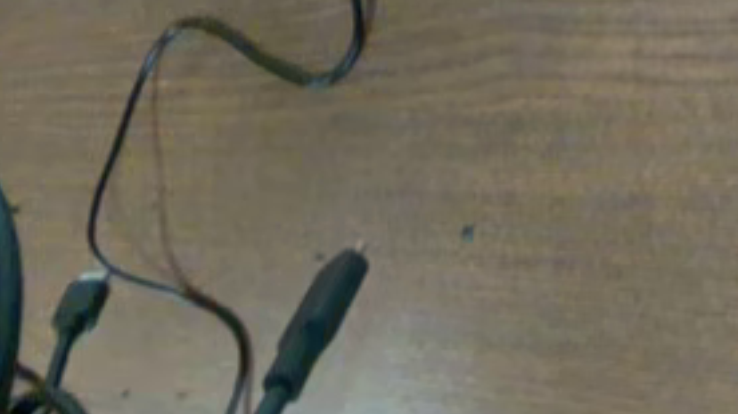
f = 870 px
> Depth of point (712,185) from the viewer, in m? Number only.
0.243
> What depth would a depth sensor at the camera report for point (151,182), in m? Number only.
0.403
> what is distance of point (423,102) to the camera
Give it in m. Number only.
0.306
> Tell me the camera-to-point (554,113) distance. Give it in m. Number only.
0.274
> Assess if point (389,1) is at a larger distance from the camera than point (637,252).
Yes
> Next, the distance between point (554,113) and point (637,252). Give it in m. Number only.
0.051
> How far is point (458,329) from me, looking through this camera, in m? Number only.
0.297
